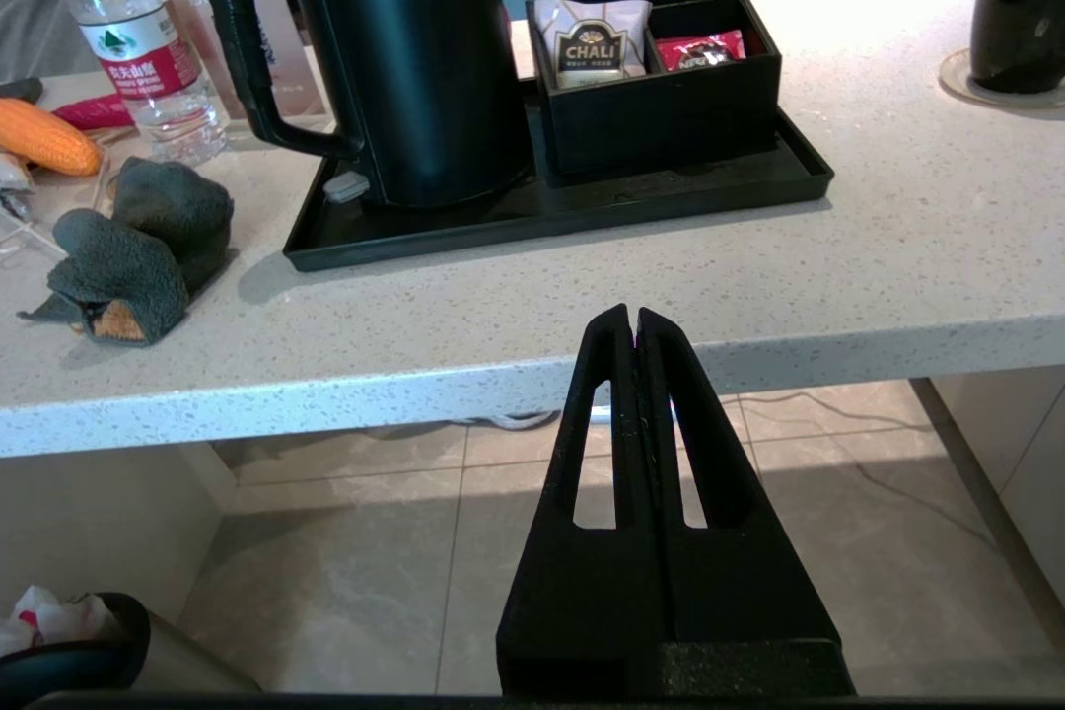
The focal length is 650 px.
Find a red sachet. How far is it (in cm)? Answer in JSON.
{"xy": [701, 47], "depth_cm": 49.9}
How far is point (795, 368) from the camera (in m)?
0.350
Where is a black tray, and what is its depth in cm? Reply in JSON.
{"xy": [351, 233], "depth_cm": 45.1}
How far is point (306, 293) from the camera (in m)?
0.412
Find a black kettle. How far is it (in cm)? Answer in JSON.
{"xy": [430, 136], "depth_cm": 43.1}
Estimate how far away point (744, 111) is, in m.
0.473
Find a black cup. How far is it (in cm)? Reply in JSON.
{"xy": [1030, 33], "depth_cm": 47.5}
